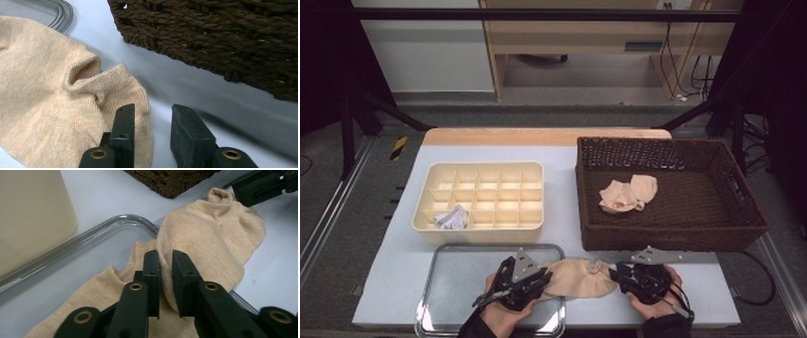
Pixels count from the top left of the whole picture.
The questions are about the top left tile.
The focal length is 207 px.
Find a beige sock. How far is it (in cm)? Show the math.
Position in the image: (30, 104)
Edges: (9, 152), (66, 37)
Apparent span = √((66 - 9)² + (152 - 37)²) = 128 px
Real span ≈ 7.5 cm
Distance from the camera = focal length · real span / apparent span = 207 · 7.5 / 128 = 12.1 cm
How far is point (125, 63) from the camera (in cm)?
14.4
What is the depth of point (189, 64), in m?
0.13
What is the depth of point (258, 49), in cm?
9.7
